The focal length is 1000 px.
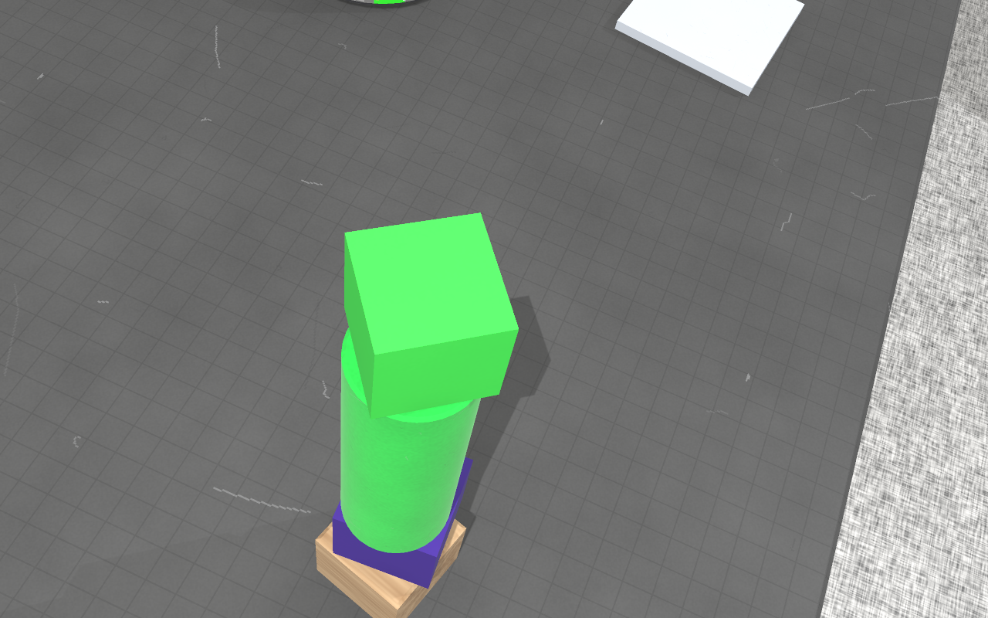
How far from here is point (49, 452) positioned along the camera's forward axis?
12.55 inches

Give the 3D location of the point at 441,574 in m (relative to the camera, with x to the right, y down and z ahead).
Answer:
(-0.016, 0.083, 0.311)

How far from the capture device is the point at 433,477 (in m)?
0.215

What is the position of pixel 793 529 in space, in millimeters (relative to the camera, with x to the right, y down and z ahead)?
(102, 75, 339)

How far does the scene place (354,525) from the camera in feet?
0.819

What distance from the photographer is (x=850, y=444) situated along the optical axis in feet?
1.178

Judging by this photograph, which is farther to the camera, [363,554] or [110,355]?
[110,355]

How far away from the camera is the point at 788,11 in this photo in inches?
18.53

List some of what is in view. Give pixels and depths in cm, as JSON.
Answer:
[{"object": "block", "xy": [427, 314], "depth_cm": 17.1}]

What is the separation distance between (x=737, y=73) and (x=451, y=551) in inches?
10.25

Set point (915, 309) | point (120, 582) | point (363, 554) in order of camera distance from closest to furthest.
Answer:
point (363, 554) < point (120, 582) < point (915, 309)

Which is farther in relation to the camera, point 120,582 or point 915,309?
point 915,309

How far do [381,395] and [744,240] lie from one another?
0.842ft

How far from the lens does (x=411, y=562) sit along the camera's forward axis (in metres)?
0.267

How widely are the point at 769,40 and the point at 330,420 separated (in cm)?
27.1

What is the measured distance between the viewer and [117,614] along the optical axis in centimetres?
29.6

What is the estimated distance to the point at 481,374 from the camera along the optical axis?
0.600 feet

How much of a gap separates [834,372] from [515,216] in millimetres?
135
